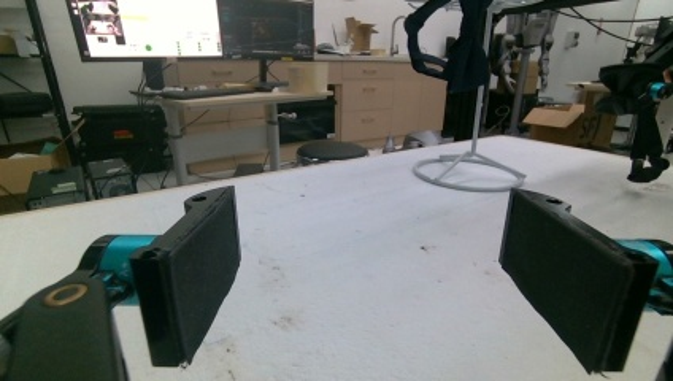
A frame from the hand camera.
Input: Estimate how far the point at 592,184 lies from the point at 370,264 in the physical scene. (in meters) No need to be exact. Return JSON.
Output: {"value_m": 0.34}
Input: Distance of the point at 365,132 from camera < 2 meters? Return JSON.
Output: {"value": false}
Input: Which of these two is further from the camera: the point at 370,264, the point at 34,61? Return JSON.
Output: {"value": "point at 34,61"}
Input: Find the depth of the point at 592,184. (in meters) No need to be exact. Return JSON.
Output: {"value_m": 0.42}
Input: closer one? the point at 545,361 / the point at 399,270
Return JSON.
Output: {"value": "point at 545,361"}
